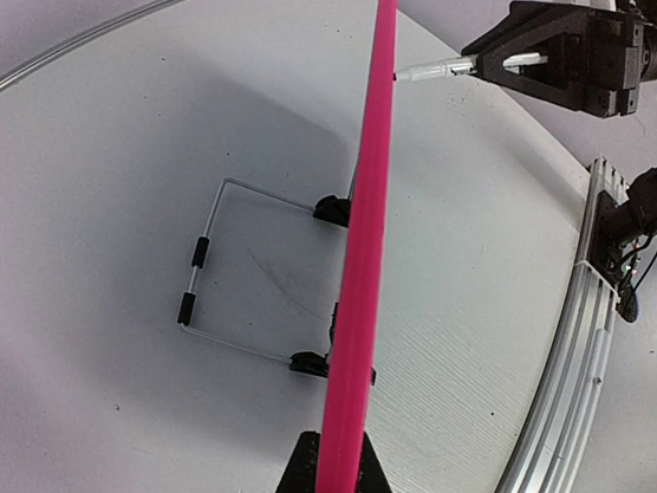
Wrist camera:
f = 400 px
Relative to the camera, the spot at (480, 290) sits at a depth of 440 mm.
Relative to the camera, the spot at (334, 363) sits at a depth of 61 mm.
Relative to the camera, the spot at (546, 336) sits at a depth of 445 mm.
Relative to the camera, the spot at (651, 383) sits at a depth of 473 mm.
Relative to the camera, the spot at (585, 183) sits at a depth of 641 mm.
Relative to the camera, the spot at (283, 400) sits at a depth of 320 mm.
